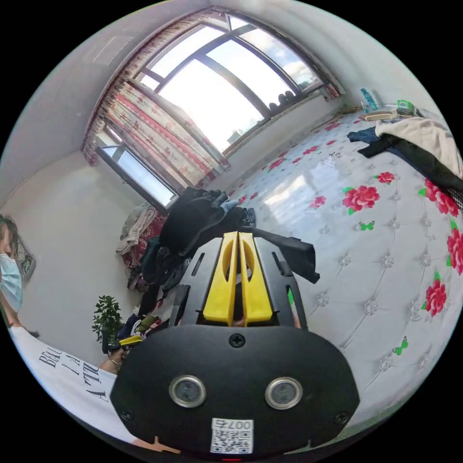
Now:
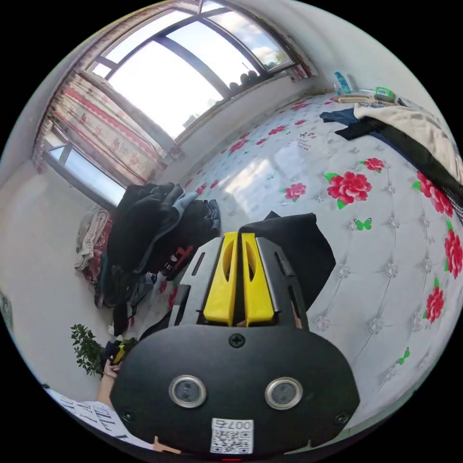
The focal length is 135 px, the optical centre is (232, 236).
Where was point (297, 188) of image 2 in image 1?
[319, 199]
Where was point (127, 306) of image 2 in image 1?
[158, 290]
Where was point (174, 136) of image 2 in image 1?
[221, 150]
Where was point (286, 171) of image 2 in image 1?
[313, 186]
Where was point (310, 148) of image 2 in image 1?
[335, 167]
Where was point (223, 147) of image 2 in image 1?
[264, 164]
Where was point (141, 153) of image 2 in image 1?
[190, 163]
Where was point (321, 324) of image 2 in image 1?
[322, 300]
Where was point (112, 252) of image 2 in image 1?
[164, 235]
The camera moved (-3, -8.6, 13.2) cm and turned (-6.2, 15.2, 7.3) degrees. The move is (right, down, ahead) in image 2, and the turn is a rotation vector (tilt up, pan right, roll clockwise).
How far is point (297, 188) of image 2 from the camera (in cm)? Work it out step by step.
In image 1: (319, 199)
Lens distortion: too large to triangulate
Depth: about 47.7 cm
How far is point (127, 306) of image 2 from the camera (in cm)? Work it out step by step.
In image 1: (158, 290)
Lens distortion: too large to triangulate
Depth: about 93.5 cm
